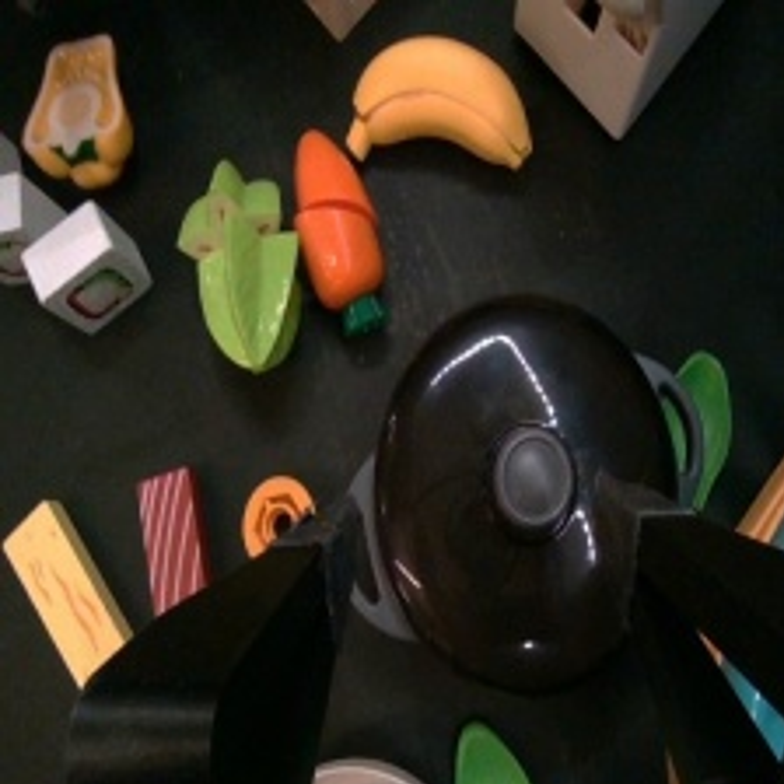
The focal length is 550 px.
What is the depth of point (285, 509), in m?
0.26
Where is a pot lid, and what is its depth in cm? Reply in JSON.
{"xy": [495, 547], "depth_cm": 19.0}
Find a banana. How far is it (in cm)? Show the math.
Position in the image: (428, 85)
Edge pixels: (353, 95), (521, 103)
Apparent span = √((521 - 353)² + (103 - 95)²) = 168 px
Real span ≈ 8.4 cm
Distance from the camera = focal length · real span / apparent span = 550 · 8.4 / 168 = 27.5 cm
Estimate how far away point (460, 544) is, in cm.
19.3
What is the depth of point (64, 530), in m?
0.26
